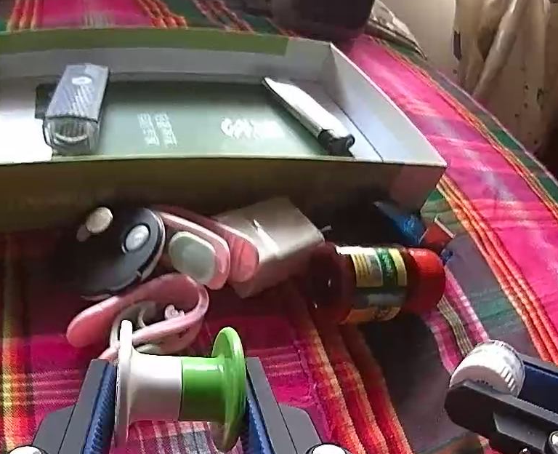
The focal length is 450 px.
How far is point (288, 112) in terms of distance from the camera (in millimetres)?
294

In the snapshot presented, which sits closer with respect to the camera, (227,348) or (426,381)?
(227,348)

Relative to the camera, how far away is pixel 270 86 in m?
0.30

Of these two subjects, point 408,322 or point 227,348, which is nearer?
point 227,348

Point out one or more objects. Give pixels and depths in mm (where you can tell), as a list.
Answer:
- clear-ended dark case (76, 109)
- white-and-green plastic spool (182, 389): 95 mm
- silver pen-like stick (307, 115): 279 mm

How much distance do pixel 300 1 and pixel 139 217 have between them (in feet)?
1.20

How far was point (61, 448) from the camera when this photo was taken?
0.07 metres

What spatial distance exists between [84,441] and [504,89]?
71.1 cm

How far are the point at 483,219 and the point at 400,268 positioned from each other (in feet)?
0.49

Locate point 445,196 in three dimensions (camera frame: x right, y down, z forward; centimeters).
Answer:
(11.3, -2.1, 28.6)

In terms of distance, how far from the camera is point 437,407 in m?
0.17

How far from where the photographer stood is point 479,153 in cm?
36.3

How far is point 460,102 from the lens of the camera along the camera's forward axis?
455 mm

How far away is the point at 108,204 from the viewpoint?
16.8 cm

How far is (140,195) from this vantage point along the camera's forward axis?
0.566 feet

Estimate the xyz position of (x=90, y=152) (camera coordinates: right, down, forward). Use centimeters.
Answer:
(-9.0, -3.7, 20.1)

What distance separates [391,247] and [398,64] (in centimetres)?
37.5

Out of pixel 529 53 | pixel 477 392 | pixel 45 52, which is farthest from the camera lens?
pixel 529 53
